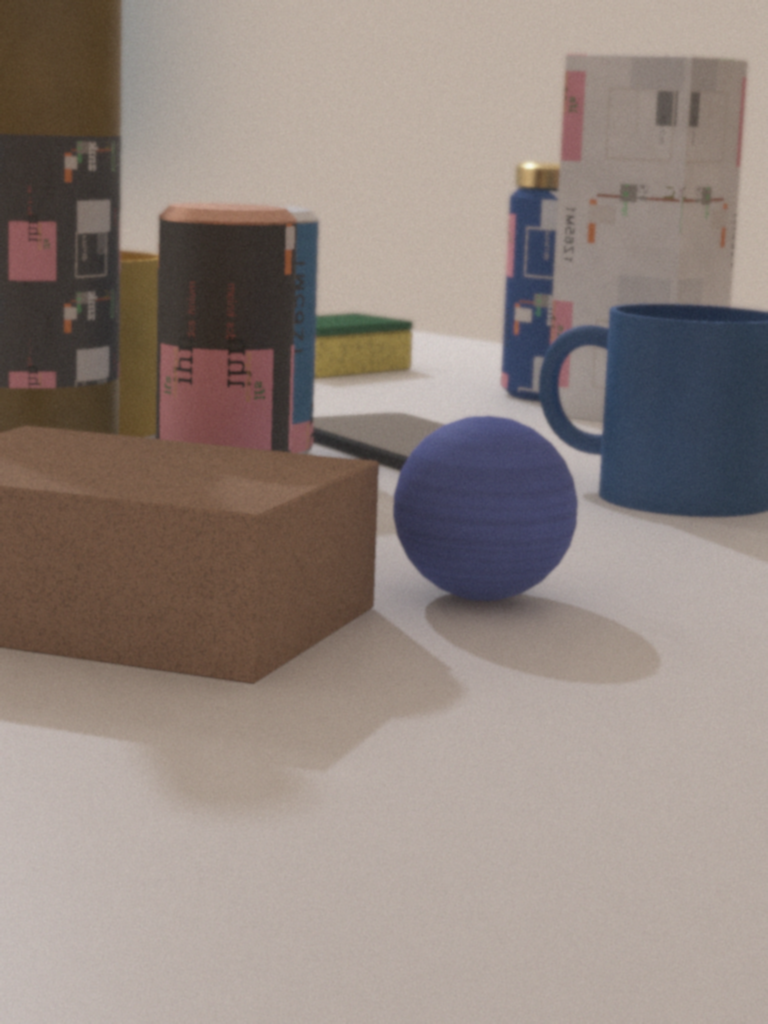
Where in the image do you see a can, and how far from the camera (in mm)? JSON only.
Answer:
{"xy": [226, 325], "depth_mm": 743}

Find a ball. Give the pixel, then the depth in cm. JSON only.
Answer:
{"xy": [485, 508], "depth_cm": 68.2}

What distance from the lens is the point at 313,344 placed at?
3.199 ft

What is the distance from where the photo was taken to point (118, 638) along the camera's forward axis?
619 mm

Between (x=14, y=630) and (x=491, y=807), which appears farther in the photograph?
(x=14, y=630)

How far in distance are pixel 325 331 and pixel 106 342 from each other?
337 mm

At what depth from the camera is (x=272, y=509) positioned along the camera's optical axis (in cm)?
60.5

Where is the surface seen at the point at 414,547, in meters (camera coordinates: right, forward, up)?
(0.011, 0.699, -0.013)

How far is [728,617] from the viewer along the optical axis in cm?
70.7

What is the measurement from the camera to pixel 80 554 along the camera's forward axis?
0.618m

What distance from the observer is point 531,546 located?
2.259 ft

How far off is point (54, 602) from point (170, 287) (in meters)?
0.170

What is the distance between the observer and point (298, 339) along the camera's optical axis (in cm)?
96.0

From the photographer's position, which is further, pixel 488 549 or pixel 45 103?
pixel 45 103

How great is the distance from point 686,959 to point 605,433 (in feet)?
1.649

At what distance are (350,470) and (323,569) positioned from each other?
0.131 ft

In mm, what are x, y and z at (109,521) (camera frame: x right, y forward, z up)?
(-85, 613, -3)

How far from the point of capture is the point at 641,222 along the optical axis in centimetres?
109.6

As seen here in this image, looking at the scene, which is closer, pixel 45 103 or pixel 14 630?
pixel 14 630
